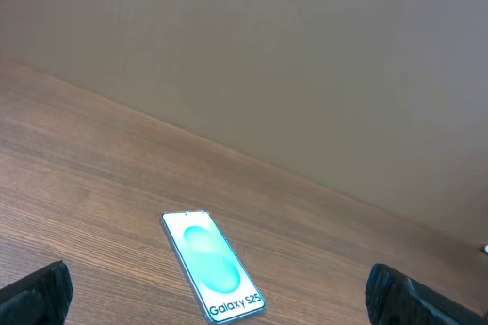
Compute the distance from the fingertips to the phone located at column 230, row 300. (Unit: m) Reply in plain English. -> Straight-line range from the fingertips to the phone located at column 230, row 300: 0.235 m.
